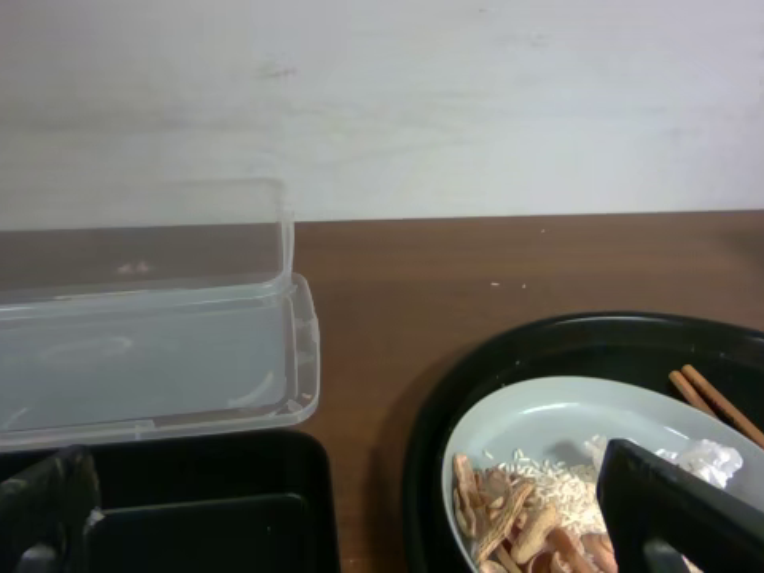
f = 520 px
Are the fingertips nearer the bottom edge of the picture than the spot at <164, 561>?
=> No
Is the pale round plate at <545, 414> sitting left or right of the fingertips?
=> Right
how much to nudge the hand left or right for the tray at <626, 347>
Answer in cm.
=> 21.1 centimetres right
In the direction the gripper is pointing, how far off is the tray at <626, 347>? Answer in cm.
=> 26.8 centimetres
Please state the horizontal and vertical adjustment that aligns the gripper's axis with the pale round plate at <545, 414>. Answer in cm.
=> 12.2 centimetres right, 14.6 centimetres down
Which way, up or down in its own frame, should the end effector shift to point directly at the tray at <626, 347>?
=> Down
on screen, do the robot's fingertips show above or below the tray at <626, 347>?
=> Below
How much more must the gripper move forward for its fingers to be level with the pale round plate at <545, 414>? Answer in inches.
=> 7.5 inches
